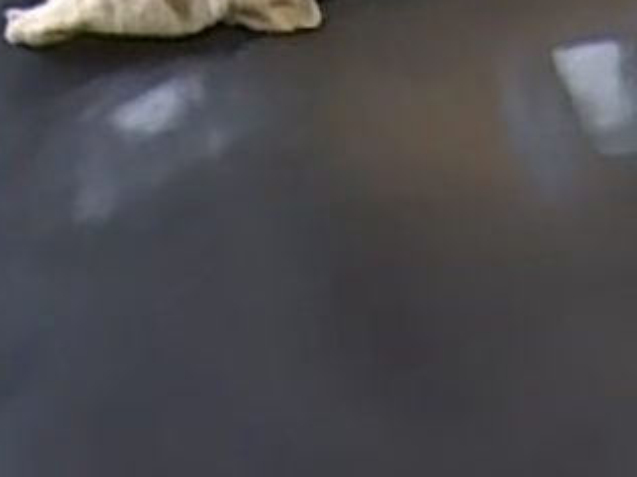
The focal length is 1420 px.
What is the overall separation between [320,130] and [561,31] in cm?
14.2

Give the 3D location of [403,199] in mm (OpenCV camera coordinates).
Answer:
(40, -18, 667)

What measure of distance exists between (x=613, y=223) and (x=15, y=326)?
0.278 meters

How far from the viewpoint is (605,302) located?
639 millimetres

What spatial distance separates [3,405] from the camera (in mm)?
617

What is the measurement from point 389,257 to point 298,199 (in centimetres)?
5.4

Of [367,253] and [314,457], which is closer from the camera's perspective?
[314,457]

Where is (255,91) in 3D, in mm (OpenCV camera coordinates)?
(-31, -73, 716)

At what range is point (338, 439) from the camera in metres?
0.593

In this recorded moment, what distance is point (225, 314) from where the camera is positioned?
0.627 m

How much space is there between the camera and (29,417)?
61.3cm

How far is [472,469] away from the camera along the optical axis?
1.946 ft

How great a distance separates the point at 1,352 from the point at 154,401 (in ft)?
0.253

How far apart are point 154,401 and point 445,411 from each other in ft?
0.408

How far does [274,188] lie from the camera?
2.207ft

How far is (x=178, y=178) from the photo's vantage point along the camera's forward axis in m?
0.680

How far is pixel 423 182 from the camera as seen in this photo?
2.210 feet

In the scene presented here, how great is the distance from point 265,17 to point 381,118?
8.5 cm

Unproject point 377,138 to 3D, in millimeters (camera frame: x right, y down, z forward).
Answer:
(29, -49, 693)
